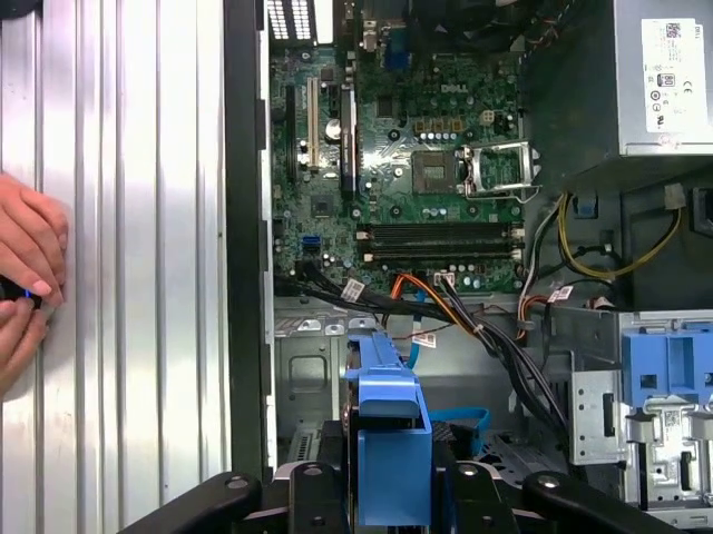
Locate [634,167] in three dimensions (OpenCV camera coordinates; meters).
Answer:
(0.210, -0.078, 0.327)

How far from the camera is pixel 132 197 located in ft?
1.46

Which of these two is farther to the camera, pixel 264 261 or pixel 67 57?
pixel 67 57

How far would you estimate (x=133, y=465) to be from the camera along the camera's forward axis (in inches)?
17.13

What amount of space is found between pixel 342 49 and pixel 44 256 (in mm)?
349

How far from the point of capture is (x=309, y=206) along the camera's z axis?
16.94 inches

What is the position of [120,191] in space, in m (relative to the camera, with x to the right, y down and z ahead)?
(-0.236, -0.081, 0.445)

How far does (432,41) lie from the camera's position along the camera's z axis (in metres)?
0.37

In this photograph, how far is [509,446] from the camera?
0.42 m

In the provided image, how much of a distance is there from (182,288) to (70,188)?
6.03 inches

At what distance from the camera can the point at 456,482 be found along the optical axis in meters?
0.11

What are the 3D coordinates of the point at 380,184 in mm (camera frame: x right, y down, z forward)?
(26, -86, 434)

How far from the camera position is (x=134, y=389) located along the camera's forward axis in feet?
1.43

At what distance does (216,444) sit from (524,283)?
344 millimetres

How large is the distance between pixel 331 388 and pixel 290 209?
0.595ft

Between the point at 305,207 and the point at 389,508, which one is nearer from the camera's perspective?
the point at 389,508

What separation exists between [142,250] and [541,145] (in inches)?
15.80

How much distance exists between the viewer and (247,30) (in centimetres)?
27.4

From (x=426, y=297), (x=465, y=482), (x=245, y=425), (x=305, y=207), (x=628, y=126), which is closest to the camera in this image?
(x=465, y=482)

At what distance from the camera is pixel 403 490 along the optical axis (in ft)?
0.40

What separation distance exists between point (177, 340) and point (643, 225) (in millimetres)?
467

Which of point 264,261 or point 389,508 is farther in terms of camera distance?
point 264,261

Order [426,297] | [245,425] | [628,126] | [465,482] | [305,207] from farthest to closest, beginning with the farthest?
[305,207] > [426,297] > [628,126] > [245,425] > [465,482]
